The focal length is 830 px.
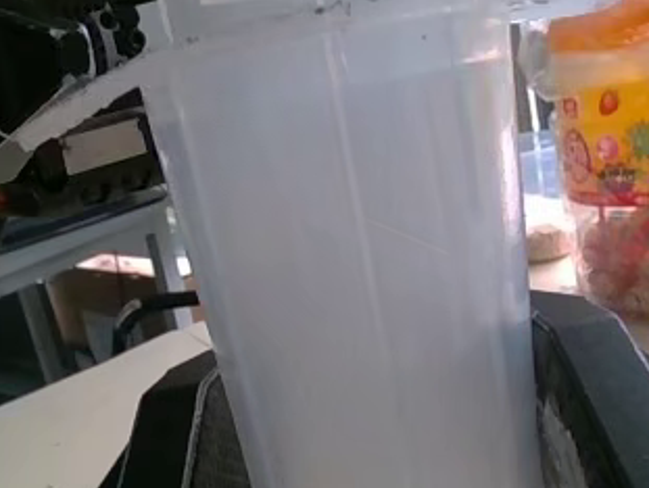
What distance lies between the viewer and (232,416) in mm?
84

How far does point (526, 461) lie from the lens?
0.08m

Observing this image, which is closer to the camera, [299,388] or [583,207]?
[299,388]

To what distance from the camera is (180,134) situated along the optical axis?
0.07m

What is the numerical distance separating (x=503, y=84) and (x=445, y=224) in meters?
0.01

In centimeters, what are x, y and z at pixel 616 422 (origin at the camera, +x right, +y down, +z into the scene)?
(2.3, 1.4, 6.5)

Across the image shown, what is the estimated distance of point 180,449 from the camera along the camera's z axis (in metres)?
0.07

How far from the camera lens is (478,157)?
2.88 inches

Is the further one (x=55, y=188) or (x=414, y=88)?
(x=55, y=188)

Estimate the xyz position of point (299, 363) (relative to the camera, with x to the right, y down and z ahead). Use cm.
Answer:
(-0.2, 1.1, 7.6)

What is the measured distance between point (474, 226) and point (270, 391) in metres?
0.03

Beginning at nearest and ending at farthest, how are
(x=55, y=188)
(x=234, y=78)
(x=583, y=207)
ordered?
1. (x=234, y=78)
2. (x=55, y=188)
3. (x=583, y=207)

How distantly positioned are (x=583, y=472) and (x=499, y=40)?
0.123 ft

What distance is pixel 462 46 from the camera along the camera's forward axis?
7.0 cm

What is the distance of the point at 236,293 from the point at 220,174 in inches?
0.44

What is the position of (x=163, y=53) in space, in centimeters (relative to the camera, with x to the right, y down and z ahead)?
(-1.3, -1.6, 7.0)

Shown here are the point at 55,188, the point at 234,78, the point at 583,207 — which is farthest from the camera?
the point at 583,207

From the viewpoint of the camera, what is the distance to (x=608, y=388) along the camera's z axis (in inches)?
2.74

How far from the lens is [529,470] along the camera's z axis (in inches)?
3.18

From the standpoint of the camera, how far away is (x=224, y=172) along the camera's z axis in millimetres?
72

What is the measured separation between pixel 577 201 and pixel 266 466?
42.6 centimetres
